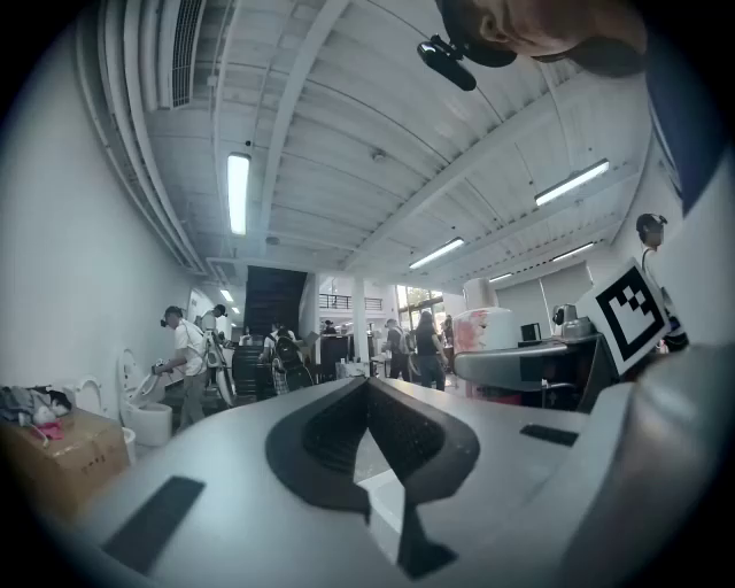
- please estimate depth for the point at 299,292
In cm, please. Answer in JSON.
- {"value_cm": 437.6}
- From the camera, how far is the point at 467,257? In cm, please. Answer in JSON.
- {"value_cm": 403.1}
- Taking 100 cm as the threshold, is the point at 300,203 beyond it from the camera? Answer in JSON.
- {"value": true}
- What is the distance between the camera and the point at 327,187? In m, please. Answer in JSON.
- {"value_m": 1.911}
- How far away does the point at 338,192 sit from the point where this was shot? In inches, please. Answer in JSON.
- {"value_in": 78.8}
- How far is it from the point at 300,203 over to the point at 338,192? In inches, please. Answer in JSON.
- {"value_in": 21.3}
